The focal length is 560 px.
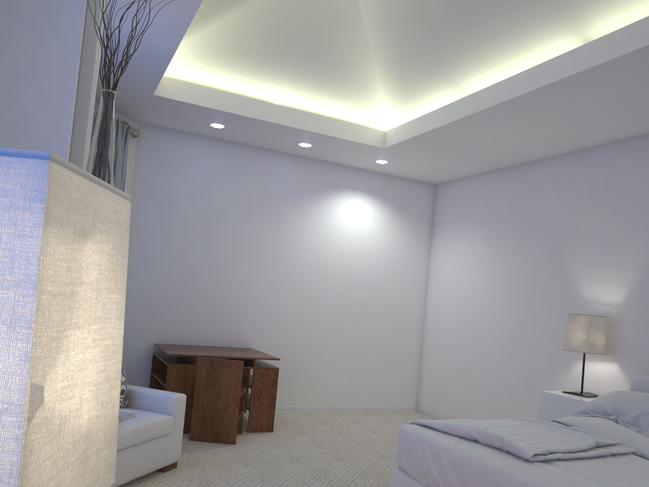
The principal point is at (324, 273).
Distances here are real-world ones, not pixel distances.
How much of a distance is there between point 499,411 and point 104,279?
4.96 m

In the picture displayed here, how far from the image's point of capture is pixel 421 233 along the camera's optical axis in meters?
6.15

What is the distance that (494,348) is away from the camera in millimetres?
5151

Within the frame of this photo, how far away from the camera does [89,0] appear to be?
1.20 m

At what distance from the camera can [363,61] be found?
446 cm

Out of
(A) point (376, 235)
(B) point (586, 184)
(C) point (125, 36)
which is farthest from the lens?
(A) point (376, 235)

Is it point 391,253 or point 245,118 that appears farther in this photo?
point 391,253

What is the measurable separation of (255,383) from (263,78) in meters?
2.44

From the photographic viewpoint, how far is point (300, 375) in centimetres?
553

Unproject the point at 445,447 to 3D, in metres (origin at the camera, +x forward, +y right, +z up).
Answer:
(2.58, 0.56, -0.80)

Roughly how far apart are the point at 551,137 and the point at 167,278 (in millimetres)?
3383

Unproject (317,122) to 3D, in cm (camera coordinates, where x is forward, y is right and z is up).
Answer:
(470, -6, 127)

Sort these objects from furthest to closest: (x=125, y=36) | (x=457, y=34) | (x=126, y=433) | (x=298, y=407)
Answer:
(x=298, y=407), (x=457, y=34), (x=125, y=36), (x=126, y=433)

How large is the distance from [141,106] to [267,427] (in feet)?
9.03

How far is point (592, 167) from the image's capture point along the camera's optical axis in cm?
439

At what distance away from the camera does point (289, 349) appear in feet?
18.0

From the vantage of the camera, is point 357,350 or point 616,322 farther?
point 357,350

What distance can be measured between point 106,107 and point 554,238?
14.0 feet

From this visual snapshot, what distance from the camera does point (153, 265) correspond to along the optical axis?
493cm

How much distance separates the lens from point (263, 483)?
332cm

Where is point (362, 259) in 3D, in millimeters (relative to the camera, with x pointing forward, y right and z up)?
(5836, 399, 152)

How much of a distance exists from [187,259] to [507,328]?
294 cm

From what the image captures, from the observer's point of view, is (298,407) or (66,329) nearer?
(66,329)
